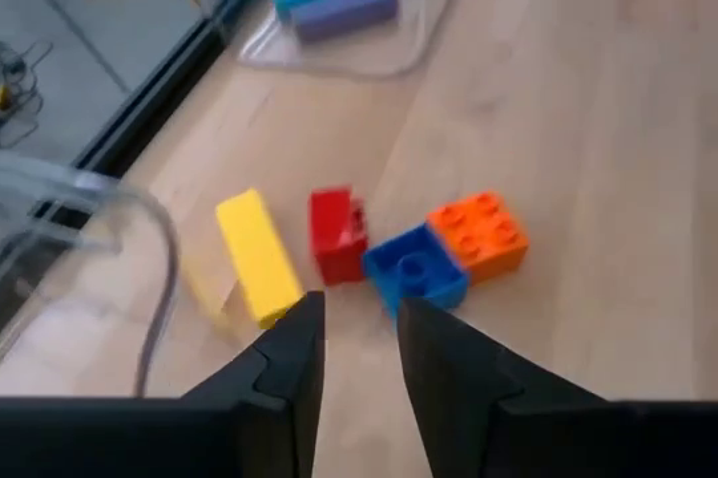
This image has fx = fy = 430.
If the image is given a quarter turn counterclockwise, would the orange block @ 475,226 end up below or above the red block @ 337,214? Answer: above
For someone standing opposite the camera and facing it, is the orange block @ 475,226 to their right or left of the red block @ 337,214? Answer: left
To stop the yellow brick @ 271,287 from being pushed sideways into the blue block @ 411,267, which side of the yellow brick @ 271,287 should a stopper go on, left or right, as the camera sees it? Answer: right
